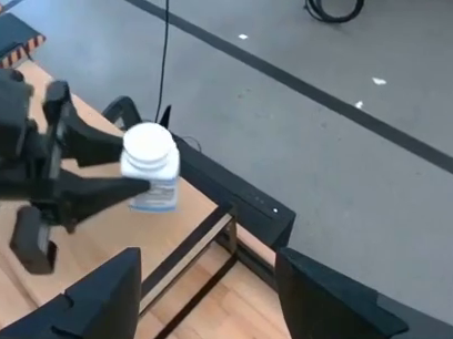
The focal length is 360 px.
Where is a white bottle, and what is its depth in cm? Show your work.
Location: (150, 160)
Opposite edges: (121, 167), (179, 167)
Span in pixels = 179 - 121 = 58 px
True span ≈ 4.9 cm
Distance = focal length * true span / span in pixels = 360 * 4.9 / 58 = 30.4 cm
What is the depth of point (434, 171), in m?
1.407
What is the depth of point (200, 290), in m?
0.490
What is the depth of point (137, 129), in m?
0.304
